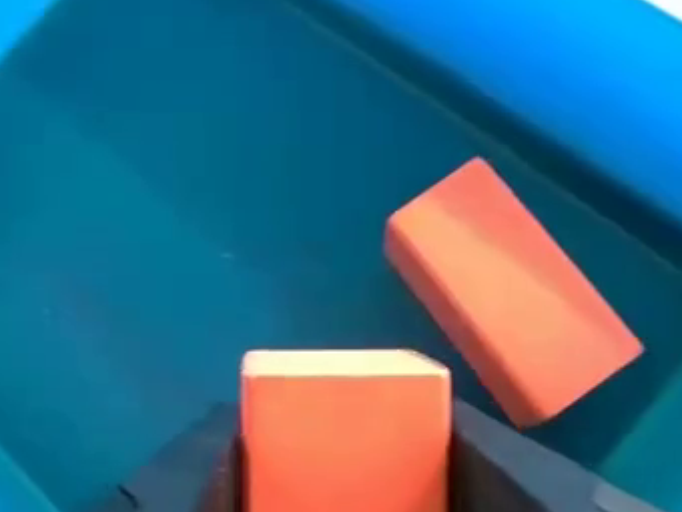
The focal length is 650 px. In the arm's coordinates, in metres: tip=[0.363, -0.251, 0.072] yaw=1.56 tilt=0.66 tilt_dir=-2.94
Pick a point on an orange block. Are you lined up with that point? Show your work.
Orange block: at (344, 462)
Spot straight below the gripper: (341, 427)
Gap right in the image ≈ 0.001 m
Gap up in the image ≈ -0.007 m
Image right, in the arm's axes = (cos(yaw), sin(yaw)) = (cos(1.56), sin(1.56)) = (0.011, 1.000)
Image up, in the arm's axes = (-sin(yaw), cos(yaw)) = (-1.000, 0.011)
Move = gap right × image right + gap up × image up = 0.001 × (0.011, 1.000) + (-0.007) × (-1.000, 0.011) = (0.007, 0.001) m
Goal = tip + move = (0.363, -0.251) + (0.007, 0.001) = (0.370, -0.250) m
Distance to move = √(0.007² + 0.001²) = 0.007 m
Lined up (within 0.02 m)? 0.007 < 0.02, so yes
